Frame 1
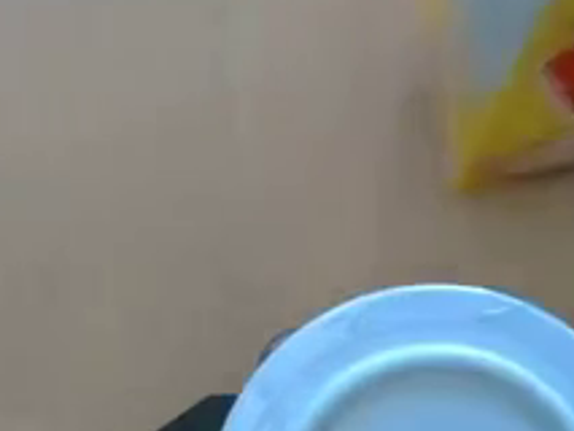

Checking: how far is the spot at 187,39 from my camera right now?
22.9 cm.
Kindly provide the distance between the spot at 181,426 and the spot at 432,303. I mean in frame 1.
3.1 cm.
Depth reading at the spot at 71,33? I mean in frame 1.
23.2 cm.
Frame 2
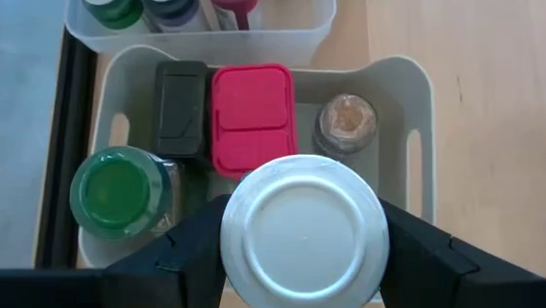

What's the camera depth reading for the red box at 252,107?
17.7 cm.
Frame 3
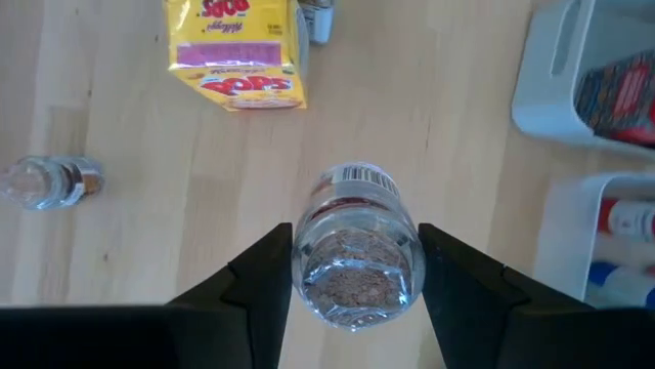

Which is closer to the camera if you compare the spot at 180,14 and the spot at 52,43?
The spot at 180,14.
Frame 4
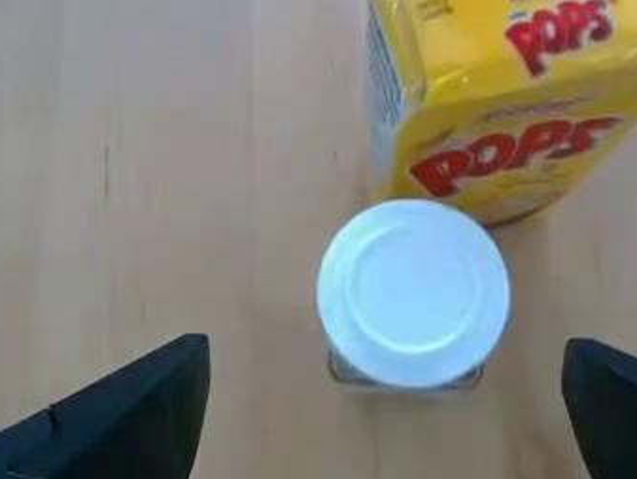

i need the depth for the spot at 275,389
24.2 cm.
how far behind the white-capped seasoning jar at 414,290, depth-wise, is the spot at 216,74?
14.3 cm.
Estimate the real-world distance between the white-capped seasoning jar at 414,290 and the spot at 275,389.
11.9 cm.
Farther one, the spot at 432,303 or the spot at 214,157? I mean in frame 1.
The spot at 214,157.
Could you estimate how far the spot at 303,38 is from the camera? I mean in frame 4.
28.6 cm.
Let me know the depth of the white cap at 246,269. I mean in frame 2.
8.1 cm.
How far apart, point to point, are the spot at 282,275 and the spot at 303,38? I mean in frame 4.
11.3 cm.
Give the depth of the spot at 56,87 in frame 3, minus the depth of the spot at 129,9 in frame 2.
8.6 cm.
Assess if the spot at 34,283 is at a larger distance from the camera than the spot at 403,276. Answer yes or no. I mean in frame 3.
Yes.
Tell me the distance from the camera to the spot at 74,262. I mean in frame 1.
22.0 cm.
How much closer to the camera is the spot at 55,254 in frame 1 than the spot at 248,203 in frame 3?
8.0 cm.
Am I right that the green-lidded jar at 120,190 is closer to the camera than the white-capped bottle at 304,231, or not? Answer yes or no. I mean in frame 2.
No.
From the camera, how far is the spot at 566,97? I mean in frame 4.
14.8 cm.
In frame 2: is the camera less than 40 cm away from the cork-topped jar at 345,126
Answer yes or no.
Yes.
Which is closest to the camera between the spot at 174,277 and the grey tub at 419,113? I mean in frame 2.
The spot at 174,277.
